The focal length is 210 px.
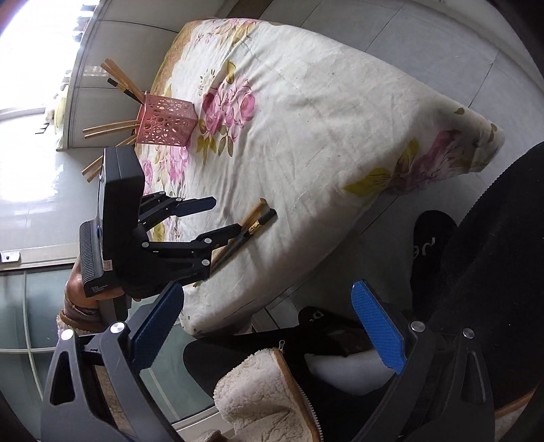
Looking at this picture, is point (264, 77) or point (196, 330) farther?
point (196, 330)

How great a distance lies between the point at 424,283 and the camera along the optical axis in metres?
0.286

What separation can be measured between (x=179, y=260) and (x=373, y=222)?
1.376 ft

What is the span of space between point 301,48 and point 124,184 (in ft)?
0.689

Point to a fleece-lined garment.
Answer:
(265, 391)

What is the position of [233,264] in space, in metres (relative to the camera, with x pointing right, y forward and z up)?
(-0.045, 0.267, -0.051)

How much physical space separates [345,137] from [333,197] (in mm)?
50

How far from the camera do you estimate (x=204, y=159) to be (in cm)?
30.8

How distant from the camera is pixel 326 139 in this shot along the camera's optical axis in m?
0.160

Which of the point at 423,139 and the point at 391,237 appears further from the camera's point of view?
the point at 391,237

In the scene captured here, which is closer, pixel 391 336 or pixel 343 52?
pixel 391 336

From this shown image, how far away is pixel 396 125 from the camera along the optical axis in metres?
0.117

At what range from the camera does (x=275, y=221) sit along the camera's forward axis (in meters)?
0.210

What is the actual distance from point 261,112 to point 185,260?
0.176m

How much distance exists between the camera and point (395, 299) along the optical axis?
15.94 inches

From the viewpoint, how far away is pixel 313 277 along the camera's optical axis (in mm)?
567

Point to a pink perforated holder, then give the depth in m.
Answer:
(164, 121), 0.290 m

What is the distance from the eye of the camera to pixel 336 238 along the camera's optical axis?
0.197 metres

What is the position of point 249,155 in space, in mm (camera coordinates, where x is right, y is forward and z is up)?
(-22, 233, 80)
